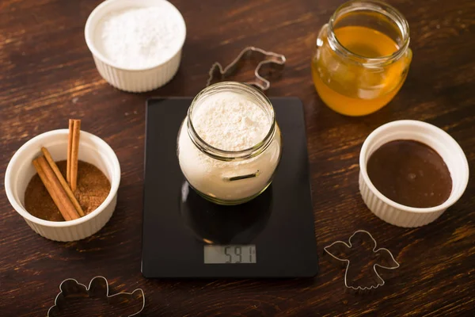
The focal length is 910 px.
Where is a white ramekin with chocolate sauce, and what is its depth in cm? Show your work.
Location: (411, 173)
Edge pixels: (359, 176), (468, 169)
Size in the image = sqrt((468 - 359)^2 + (176 - 169)^2) = 109 px
Physical size: about 9.7 cm
Depth = focal length * physical size / size in the image = 910 * 9.7 / 109 = 81.0 cm
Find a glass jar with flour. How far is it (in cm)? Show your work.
Location: (229, 143)
Edge pixels: (226, 204), (233, 82)
Size in the image = sqrt((233 - 226)^2 + (204 - 82)^2) = 122 px
Physical size: about 10.0 cm
Depth = focal length * physical size / size in the image = 910 * 10.0 / 122 = 74.6 cm
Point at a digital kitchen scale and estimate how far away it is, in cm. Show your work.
Location: (226, 227)
Edge pixels: (145, 188), (314, 232)
Size in the image = sqrt((314 - 145)^2 + (232 - 188)^2) = 175 px
Physical size: about 15.4 cm
Depth = focal length * physical size / size in the image = 910 * 15.4 / 175 = 80.1 cm
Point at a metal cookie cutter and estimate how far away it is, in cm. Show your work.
Location: (248, 55)
Edge pixels: (209, 73), (285, 59)
Size in the image = sqrt((285 - 209)^2 + (73 - 59)^2) = 77 px
Physical size: about 7.5 cm
Depth = focal length * physical size / size in the image = 910 * 7.5 / 77 = 88.6 cm
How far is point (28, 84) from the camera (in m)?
0.861
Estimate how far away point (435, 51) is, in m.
0.908
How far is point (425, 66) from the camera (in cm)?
90.0
